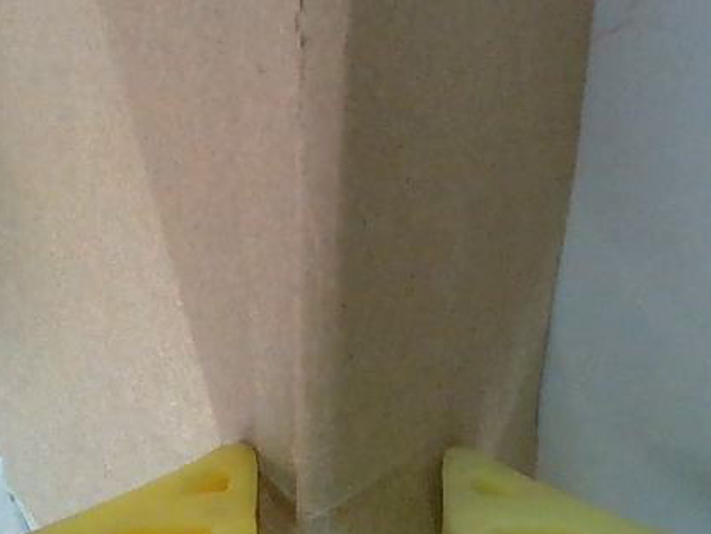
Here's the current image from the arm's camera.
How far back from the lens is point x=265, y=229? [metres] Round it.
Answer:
Around 0.07 m
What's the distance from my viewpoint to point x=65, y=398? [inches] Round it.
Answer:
Around 6 in
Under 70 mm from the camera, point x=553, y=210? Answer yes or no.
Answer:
No
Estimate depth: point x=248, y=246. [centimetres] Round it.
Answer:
Around 8 cm
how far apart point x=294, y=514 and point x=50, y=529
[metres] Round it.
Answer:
Around 0.03 m
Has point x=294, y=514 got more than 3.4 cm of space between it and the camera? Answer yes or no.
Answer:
Yes
